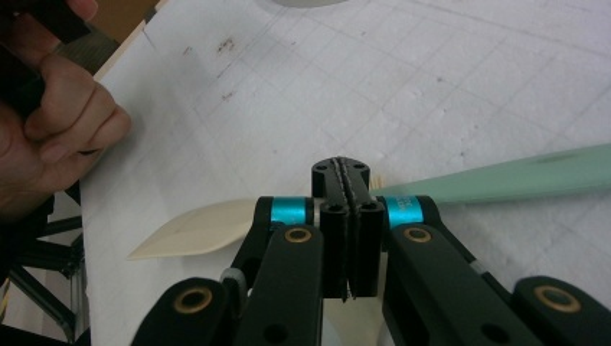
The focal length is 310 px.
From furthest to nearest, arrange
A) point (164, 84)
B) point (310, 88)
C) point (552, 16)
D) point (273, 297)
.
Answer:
point (164, 84) > point (310, 88) > point (552, 16) > point (273, 297)

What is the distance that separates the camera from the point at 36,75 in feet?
0.578

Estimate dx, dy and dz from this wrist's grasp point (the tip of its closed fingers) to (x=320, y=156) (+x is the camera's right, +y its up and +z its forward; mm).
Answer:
(-2, 14, 32)

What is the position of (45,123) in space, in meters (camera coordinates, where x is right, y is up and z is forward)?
(-0.154, 0.029, 0.184)

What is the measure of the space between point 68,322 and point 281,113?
1434 millimetres

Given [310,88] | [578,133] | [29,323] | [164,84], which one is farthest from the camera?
[29,323]

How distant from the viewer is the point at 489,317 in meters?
0.046

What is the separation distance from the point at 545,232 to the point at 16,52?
261 mm

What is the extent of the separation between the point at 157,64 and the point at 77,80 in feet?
0.359

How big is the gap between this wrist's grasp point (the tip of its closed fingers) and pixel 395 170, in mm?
29

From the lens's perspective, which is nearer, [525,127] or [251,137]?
[525,127]

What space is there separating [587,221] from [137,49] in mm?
385

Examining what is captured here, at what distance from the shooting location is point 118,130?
217mm

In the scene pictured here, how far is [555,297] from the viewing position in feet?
0.170

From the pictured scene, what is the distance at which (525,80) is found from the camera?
111 millimetres

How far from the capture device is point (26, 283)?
1150 mm

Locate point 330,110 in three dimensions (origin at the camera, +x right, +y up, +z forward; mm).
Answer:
(12, 30, 153)

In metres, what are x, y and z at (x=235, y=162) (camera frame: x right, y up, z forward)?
(-0.039, 0.006, 0.173)

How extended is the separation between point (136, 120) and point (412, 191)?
0.242 metres

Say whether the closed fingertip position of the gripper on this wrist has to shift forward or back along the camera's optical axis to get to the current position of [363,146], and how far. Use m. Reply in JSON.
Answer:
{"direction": "forward", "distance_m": 0.022}

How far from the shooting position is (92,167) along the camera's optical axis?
267 millimetres

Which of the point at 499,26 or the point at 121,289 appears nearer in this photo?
the point at 499,26

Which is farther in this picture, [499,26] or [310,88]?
[310,88]

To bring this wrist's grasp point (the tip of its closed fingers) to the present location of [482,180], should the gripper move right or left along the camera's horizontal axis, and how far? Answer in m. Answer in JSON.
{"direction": "right", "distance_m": 0.043}

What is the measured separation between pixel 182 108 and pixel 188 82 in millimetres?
26

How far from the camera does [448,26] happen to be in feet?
0.452

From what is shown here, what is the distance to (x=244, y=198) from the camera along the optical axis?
157 mm
